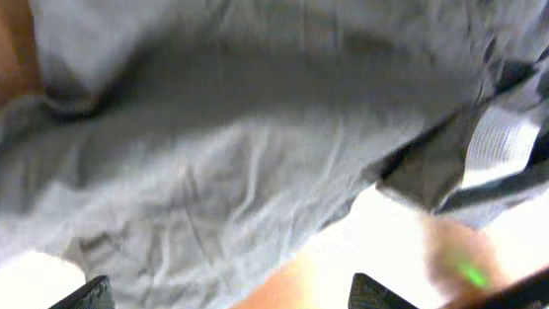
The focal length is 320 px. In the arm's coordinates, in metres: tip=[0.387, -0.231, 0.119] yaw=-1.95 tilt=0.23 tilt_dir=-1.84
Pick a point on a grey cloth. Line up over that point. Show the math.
Grey cloth: pixel (227, 112)
Going straight down, the gripper lands at: (187, 149)
Offset right in the image ~ 0.022 m
Offset up in the image ~ 0.028 m
Image right, in the arm's axes = (cos(yaw), sin(yaw)) = (cos(-1.95), sin(-1.95)) = (-0.370, -0.929)
Image up, in the arm's axes = (-sin(yaw), cos(yaw)) = (0.929, -0.370)
Move = offset right * image right + offset up * image up = 0.022 * (-0.370, -0.929) + 0.028 * (0.929, -0.370) = (0.018, -0.031) m
New position = tip + move = (0.387, -0.231) + (0.018, -0.031) = (0.405, -0.262) m
Distance to move = sqrt(0.018**2 + (-0.031)**2) = 0.036 m
Lined up already (within 0.02 m)? 0.036 >= 0.02, so no
